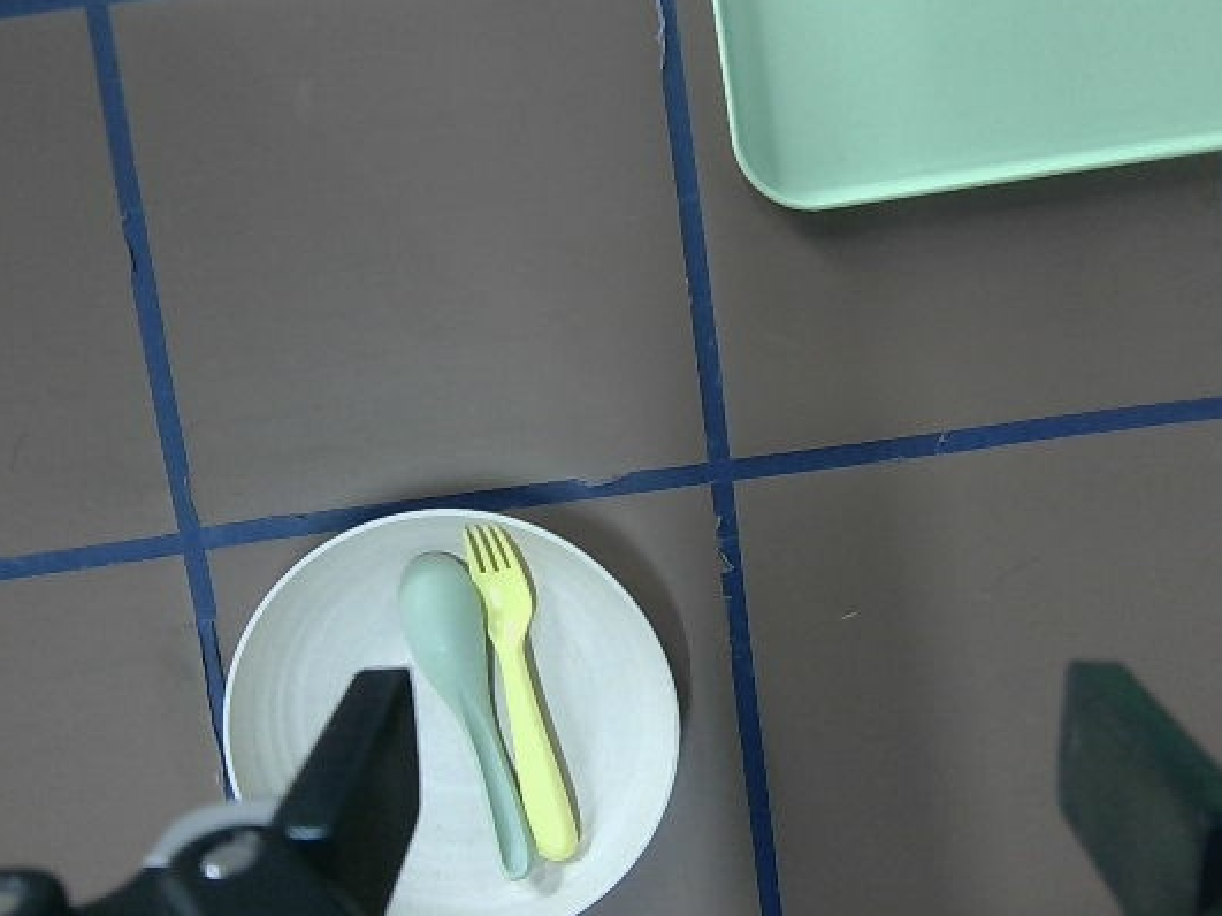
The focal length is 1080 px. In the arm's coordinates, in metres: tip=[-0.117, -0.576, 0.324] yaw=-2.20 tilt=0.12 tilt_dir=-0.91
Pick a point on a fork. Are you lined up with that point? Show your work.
Fork: pixel (493, 558)
Spot straight below the gripper: (677, 456)
Offset right in the image ≈ -0.083 m
Offset up in the image ≈ -0.044 m
Image right, in the arm's axes = (cos(yaw), sin(yaw)) = (cos(-2.20), sin(-2.20)) = (-0.589, -0.808)
Image up, in the arm's axes = (-sin(yaw), cos(yaw)) = (0.808, -0.589)
Move = offset right × image right + offset up × image up = -0.083 × (-0.589, -0.808) + (-0.044) × (0.808, -0.589) = (0.013, 0.093) m
Target = tip + move = (-0.117, -0.576) + (0.013, 0.093) = (-0.104, -0.483) m
Length of the move = √(0.013² + 0.093²) = 0.094 m
Lined up (within 0.02 m)? 0.094 ≥ 0.02, so no
